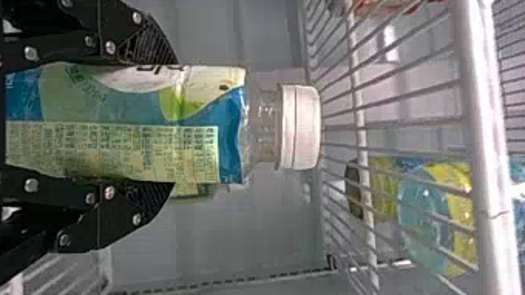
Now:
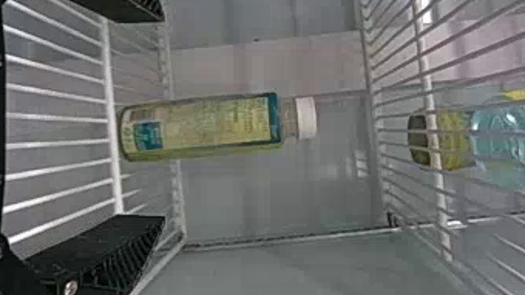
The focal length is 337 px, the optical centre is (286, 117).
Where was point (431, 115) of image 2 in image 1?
[364, 170]
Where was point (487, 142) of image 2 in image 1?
[410, 213]
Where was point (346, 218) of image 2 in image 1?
[286, 259]
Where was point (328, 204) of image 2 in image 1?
[268, 245]
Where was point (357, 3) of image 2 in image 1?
[303, 40]
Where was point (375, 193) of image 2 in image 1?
[317, 233]
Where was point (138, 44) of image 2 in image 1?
hidden
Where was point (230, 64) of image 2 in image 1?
hidden
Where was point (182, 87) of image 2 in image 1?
hidden
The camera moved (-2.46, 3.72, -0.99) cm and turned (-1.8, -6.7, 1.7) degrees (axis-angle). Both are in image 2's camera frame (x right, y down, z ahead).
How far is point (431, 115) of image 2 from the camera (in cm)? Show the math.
Match in image 1: (364, 170)
Lens distortion: small
Without the rotation = (364, 170) rotated by (1.8, 6.7, -1.7) degrees = (408, 158)
Disparity in y = 158 - 115 = 43 px
Pixels from centre = 158 - 117 = 41 px
Depth = (focal length * move down - pixels from centre * move ahead) / disparity = (337 * 3.72 - 41 * (-0.99)) / 43 = (1253.64 - (-40.59)) / 43 = 1294.23 / 43 = 30.1 cm
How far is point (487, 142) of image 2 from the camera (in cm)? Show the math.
Match in image 1: (410, 213)
Lens distortion: small
Without the rotation = (410, 213) rotated by (1.8, 6.7, -1.7) degrees = (459, 202)
Disparity in y = 202 - 142 = 60 px
Pixels from centre = 202 - 117 = 85 px
Depth = (focal length * move down - pixels from centre * move ahead) / disparity = (337 * 3.72 - 85 * (-0.99)) / 60 = (1253.64 - (-84.15)) / 60 = 1337.79 / 60 = 22.3 cm
